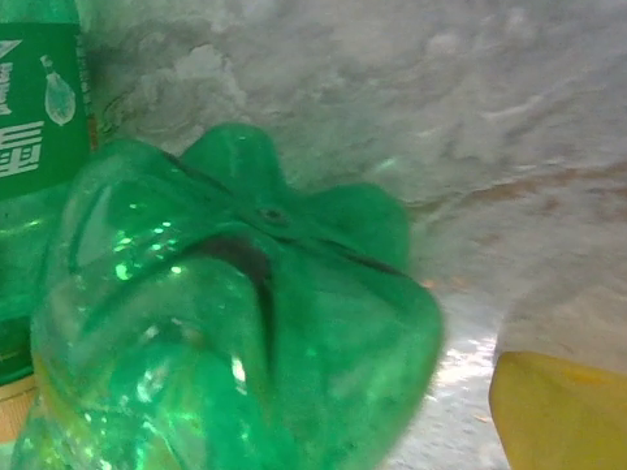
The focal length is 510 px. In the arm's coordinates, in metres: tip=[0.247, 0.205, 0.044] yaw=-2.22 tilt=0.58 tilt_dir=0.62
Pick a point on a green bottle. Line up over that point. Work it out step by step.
Green bottle: pixel (237, 293)
Where the gripper would land: (244, 381)
Error right in the picture ~ 0.010 m
Error up in the picture ~ 0.028 m
Picture right, in the arm's axes = (cos(yaw), sin(yaw)) = (cos(-2.22), sin(-2.22)) = (-0.605, -0.797)
Picture up, in the arm's axes = (-sin(yaw), cos(yaw)) = (0.797, -0.605)
Move = error right * picture right + error up * picture up = 0.010 * (-0.605, -0.797) + 0.028 * (0.797, -0.605) = (0.016, -0.025) m
Target = tip + move = (0.247, 0.205) + (0.016, -0.025) = (0.263, 0.180) m
Distance to move = sqrt(0.016**2 + (-0.025)**2) = 0.030 m
Lined up before moving (within 0.02 m)? 0.030 >= 0.02, so no
